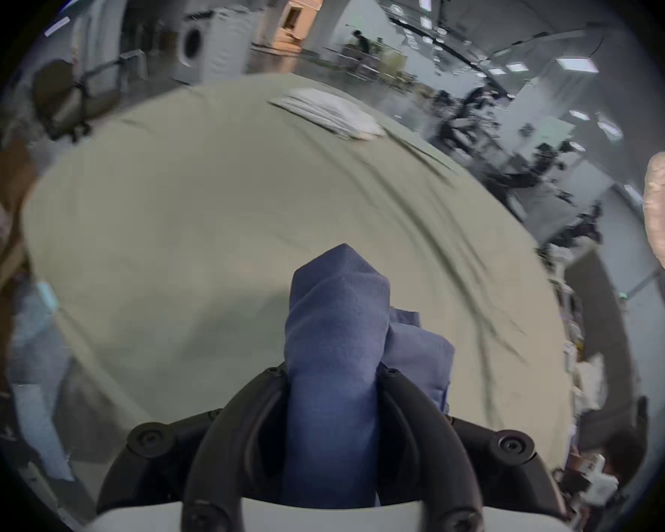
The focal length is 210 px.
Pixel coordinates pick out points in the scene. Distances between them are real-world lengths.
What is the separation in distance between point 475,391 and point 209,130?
2.070 ft

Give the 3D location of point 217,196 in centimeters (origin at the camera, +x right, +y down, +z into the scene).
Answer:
(-15.0, -9.2, 24.4)

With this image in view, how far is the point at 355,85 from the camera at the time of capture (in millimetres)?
3157

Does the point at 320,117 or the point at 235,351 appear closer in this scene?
the point at 235,351

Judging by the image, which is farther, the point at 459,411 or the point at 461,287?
the point at 461,287

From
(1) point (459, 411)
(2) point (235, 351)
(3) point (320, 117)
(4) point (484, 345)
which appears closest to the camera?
(2) point (235, 351)

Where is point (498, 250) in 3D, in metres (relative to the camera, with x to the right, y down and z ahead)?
(0.457, -0.046, 0.470)

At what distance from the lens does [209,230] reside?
0.217 m

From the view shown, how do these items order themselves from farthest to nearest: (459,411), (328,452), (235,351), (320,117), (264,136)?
(320,117), (264,136), (459,411), (235,351), (328,452)

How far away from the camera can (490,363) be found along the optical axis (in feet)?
0.858

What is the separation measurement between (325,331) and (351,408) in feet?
0.125

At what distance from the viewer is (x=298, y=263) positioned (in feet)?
0.776

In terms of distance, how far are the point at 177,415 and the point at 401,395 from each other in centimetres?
18.2

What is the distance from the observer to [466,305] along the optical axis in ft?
0.994

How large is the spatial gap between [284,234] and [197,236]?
0.103 m

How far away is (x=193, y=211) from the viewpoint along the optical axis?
22.0cm

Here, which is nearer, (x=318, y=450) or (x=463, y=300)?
(x=318, y=450)

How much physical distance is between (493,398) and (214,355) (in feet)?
1.279

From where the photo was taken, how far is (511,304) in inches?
14.69

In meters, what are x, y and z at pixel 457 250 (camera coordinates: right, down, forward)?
(0.244, -0.031, 0.370)

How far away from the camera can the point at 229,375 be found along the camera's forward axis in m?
0.155

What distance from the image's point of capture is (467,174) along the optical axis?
29.42 inches
